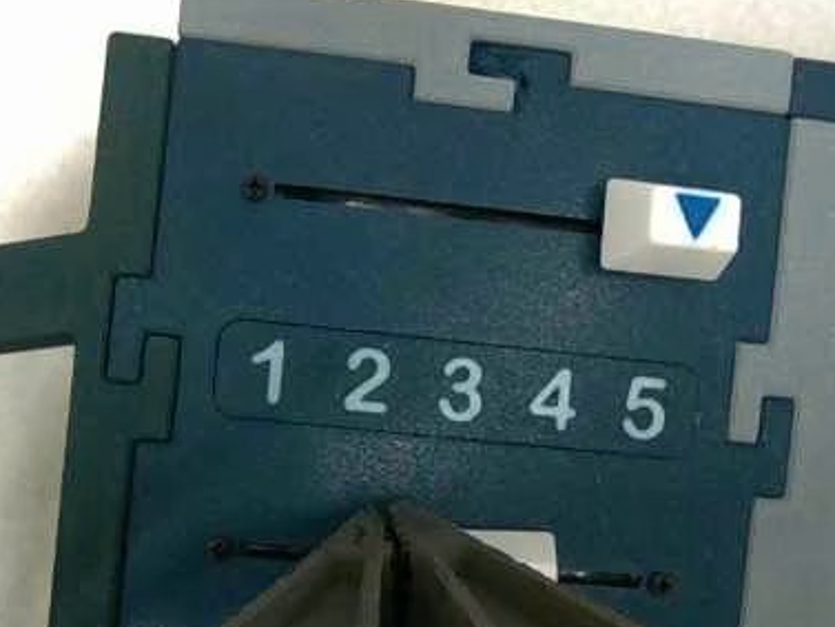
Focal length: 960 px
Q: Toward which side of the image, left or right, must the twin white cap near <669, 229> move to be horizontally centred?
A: left
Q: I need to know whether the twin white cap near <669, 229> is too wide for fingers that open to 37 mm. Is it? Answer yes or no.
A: no
